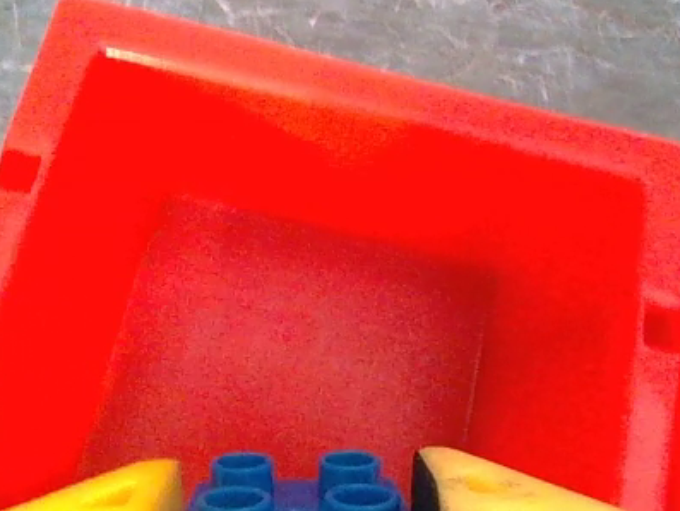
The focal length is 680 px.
(1) Along the viewing direction, how far away is pixel (667,11) (cm)? Leave out the unit.
Solution: 22.6
(2) What depth would a depth sensor at the camera report for pixel (60,321) (cm)? Leave out the unit.
Solution: 13.1
(3) closest to cam between pixel (437,160) and pixel (276,299)?
Solution: pixel (437,160)
(4) Which of pixel (298,251) and pixel (571,139) is at the front, depth-wise?
Solution: pixel (571,139)
(5) Where along the depth axis is pixel (439,108), counting from the camera (cm)? Leave out the unit.
Solution: 12.1
